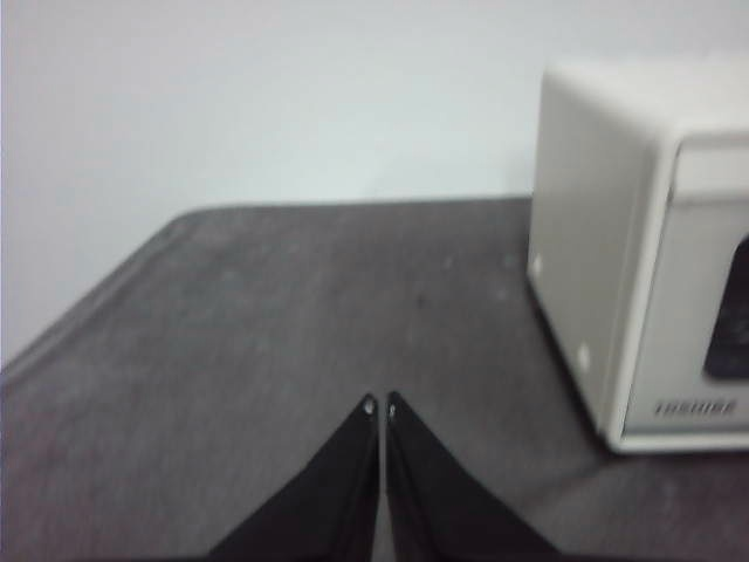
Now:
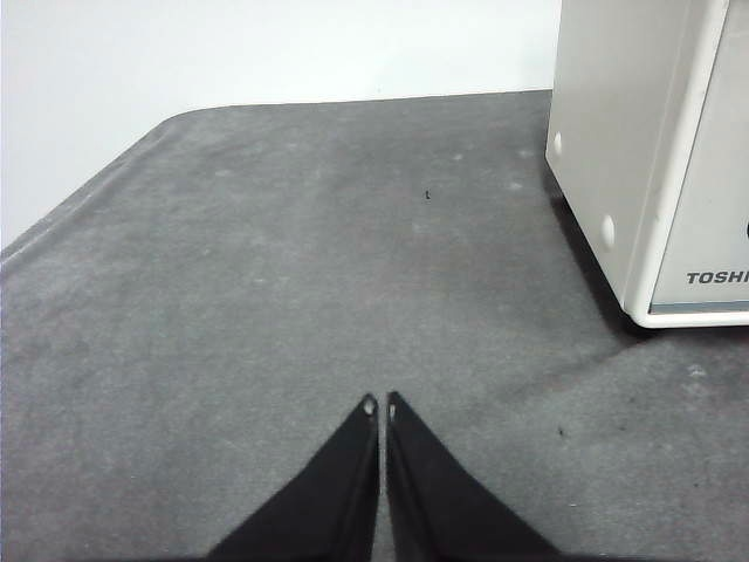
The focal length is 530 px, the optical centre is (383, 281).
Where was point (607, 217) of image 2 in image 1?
[583, 343]
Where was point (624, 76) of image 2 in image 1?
[590, 229]
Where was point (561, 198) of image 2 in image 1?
[542, 311]
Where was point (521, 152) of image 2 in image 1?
[505, 261]
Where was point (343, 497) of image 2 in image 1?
on the gripper
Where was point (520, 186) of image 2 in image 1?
[505, 296]
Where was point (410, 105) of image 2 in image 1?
[403, 209]
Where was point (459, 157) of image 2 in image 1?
[449, 264]
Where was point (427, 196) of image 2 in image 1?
[421, 302]
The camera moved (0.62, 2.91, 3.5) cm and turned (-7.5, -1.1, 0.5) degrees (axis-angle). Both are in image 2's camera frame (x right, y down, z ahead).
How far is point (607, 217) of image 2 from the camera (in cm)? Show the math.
Same point in image 1: (583, 343)
Lens distortion: small
Corrected for the turn = (583, 343) rotated by (7.5, 1.1, -0.5) degrees = (594, 272)
Disparity in y = 272 - 217 = 55 px
Pixels from centre = 272 - 281 = -9 px
Depth = (focal length * move down - pixels from centre * move ahead) / disparity = (530 * 2.91 - (-9) * 3.5) / 55 = (1542.3 - (-31.5)) / 55 = 1573.8 / 55 = 28.6 cm
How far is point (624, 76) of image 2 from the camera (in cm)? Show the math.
Same point in image 1: (590, 229)
Lens distortion: small
Corrected for the turn = (590, 229) rotated by (7.5, 1.1, -0.5) degrees = (606, 155)
Disparity in y = 155 - 76 = 79 px
Pixels from centre = 155 - 281 = -126 px
Depth = (focal length * move down - pixels from centre * move ahead) / disparity = (530 * 2.91 - (-126) * 3.5) / 79 = (1542.3 - (-441)) / 79 = 1983.3 / 79 = 25.1 cm
